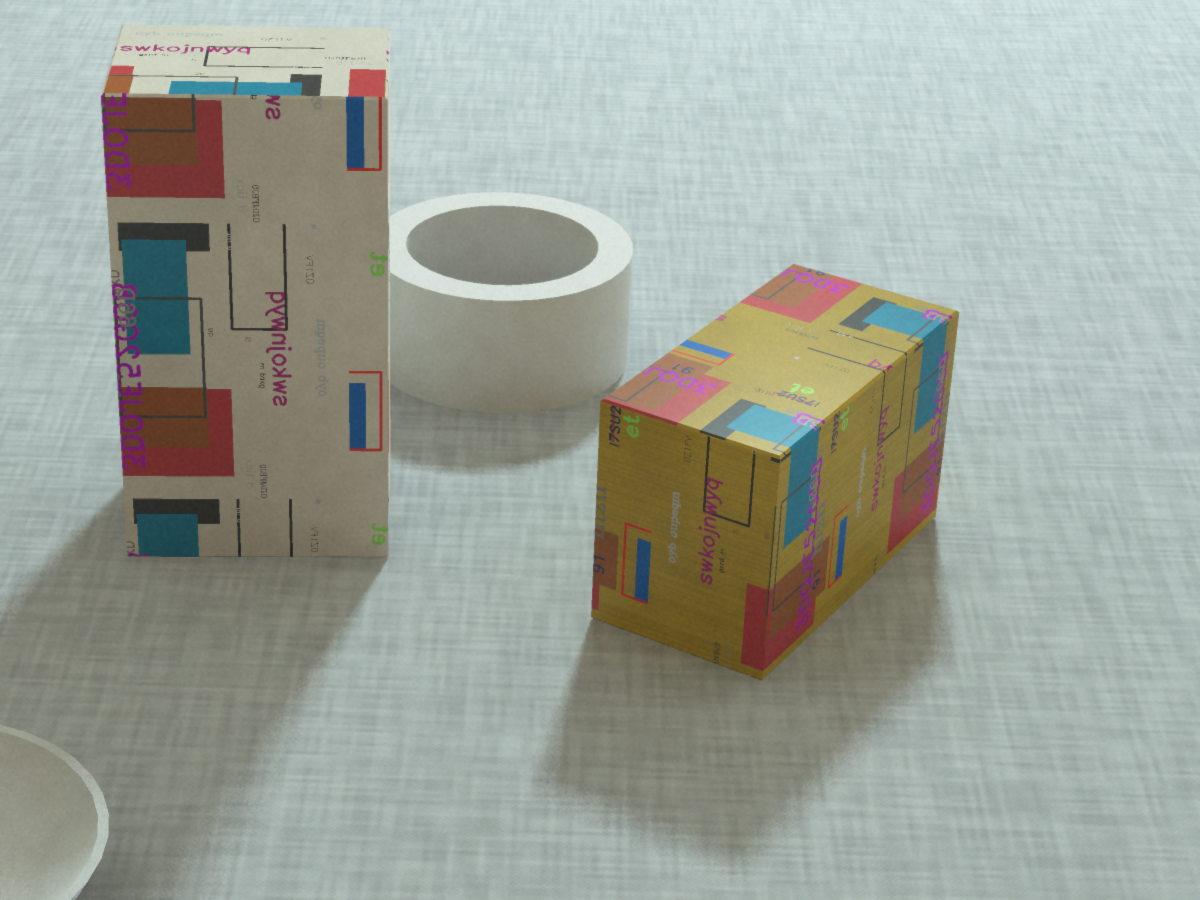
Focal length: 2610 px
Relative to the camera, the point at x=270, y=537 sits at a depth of 90 cm.
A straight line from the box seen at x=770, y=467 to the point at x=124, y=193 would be 22 cm long.
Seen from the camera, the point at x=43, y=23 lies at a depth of 137 cm.
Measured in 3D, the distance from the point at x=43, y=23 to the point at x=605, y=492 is 64 cm.
